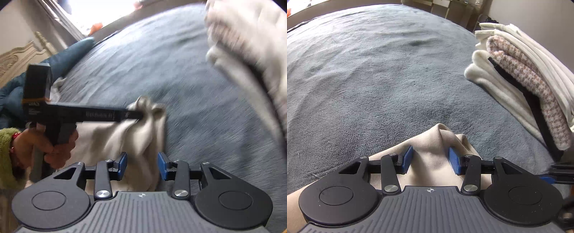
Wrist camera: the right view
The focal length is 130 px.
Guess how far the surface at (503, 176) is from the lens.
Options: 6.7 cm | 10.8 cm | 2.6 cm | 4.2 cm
6.7 cm
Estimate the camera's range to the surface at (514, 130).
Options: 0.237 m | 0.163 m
0.237 m
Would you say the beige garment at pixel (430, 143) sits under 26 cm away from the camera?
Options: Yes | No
Yes
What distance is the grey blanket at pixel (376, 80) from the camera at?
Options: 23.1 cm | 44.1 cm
23.1 cm
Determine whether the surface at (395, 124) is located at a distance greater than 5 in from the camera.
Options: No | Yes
Yes
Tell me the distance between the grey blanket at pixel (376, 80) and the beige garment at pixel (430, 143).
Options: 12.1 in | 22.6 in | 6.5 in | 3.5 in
6.5 in
